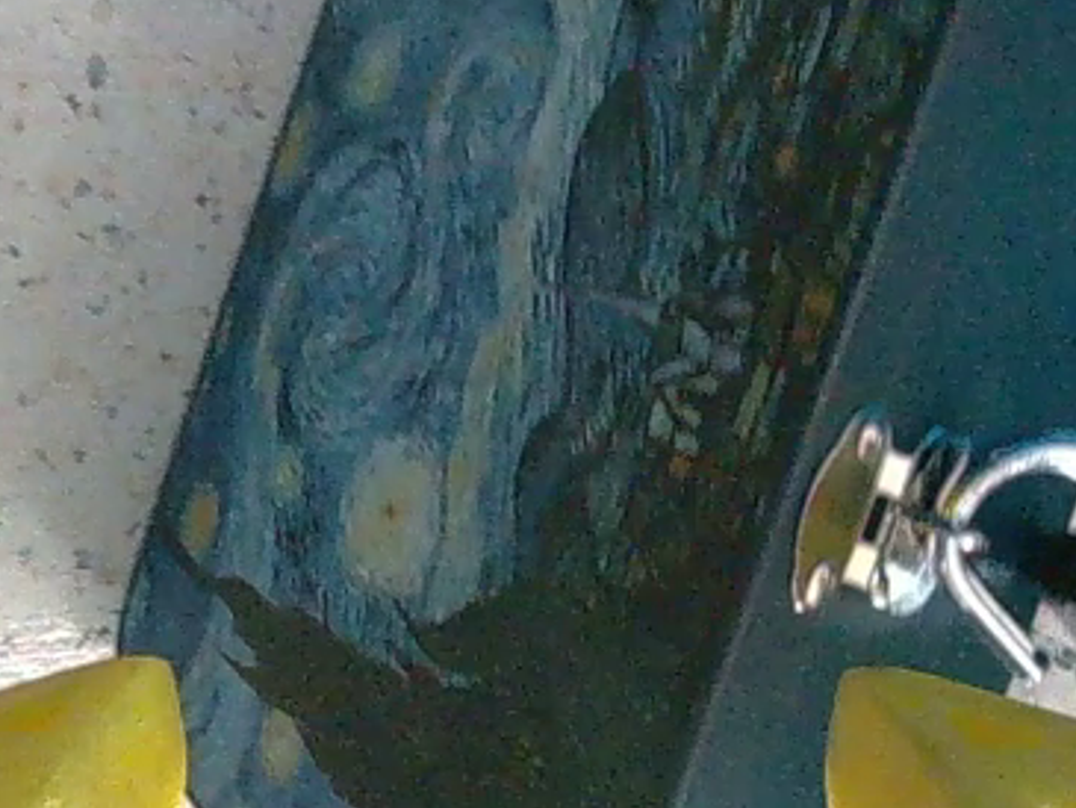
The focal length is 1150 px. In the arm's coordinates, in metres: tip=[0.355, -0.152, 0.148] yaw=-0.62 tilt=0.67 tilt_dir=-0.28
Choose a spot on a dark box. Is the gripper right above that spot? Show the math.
Dark box: at (759, 92)
Spot straight below the gripper: (38, 340)
Error right in the picture ≈ 0.055 m
Error up in the picture ≈ 0.047 m
Picture right, in the arm's axes = (cos(yaw), sin(yaw)) = (cos(-0.62), sin(-0.62)) = (0.814, -0.581)
Picture up, in the arm's axes = (-sin(yaw), cos(yaw)) = (0.581, 0.814)
Move = error right · picture right + error up · picture up = 0.055 · (0.814, -0.581) + 0.047 · (0.581, 0.814) = (0.072, 0.006) m
New position = tip + move = (0.355, -0.152) + (0.072, 0.006) = (0.427, -0.146) m
Distance to move = √(0.072² + 0.006²) = 0.072 m
Lined up (within 0.02 m)? 0.072 ≥ 0.02, so no
